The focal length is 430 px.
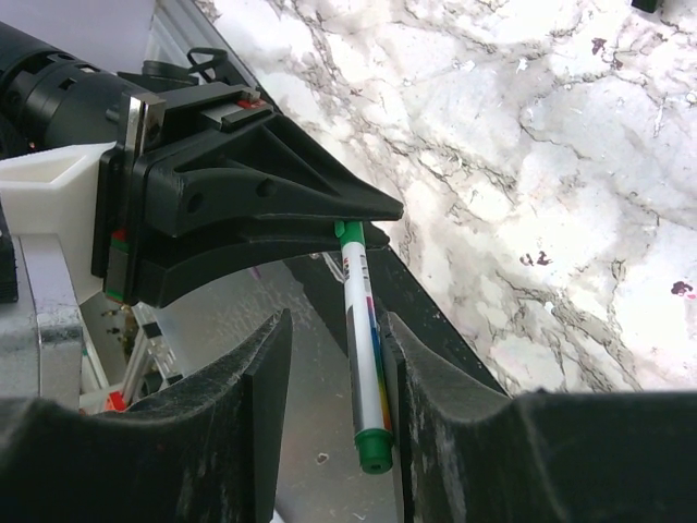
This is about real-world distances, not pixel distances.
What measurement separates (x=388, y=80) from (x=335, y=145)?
3.22 inches

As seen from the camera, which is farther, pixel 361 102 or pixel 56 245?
pixel 361 102

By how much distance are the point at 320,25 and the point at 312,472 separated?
496 millimetres

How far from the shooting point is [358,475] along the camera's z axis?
45.9cm

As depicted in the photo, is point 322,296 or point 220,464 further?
point 322,296

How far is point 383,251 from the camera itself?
0.394m

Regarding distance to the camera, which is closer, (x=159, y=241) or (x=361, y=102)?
(x=159, y=241)

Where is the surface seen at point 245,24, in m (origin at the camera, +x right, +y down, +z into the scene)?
(-0.122, -0.276, 0.486)

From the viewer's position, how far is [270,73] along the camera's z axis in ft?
1.536

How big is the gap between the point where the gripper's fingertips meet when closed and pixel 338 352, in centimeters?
31.3

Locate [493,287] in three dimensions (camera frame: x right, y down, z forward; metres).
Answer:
(0.108, 0.017, 0.324)

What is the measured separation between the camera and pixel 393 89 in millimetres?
360

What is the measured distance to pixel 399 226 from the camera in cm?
37.7

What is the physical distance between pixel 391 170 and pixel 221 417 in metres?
0.325

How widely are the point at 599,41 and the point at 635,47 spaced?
2.0 centimetres

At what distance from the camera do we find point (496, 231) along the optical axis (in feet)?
1.037

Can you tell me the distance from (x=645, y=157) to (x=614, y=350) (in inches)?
4.75

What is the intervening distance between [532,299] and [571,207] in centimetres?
6.9

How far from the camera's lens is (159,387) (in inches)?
31.85

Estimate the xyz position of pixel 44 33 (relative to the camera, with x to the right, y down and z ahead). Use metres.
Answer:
(-0.415, -0.312, 0.569)

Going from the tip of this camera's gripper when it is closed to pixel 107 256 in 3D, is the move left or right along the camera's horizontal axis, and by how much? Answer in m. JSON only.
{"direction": "left", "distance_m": 0.081}

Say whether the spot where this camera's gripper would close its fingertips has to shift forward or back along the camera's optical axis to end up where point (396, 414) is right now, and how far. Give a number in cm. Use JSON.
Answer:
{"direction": "back", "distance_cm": 6.1}

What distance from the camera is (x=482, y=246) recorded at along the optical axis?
325mm

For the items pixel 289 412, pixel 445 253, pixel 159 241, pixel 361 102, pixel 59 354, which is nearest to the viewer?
pixel 59 354

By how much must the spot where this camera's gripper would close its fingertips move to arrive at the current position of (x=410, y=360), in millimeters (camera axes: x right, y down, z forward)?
(19, 3, -49)

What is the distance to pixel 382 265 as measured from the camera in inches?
15.63

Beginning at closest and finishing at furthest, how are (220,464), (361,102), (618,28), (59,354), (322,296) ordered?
(220,464) < (59,354) < (618,28) < (361,102) < (322,296)
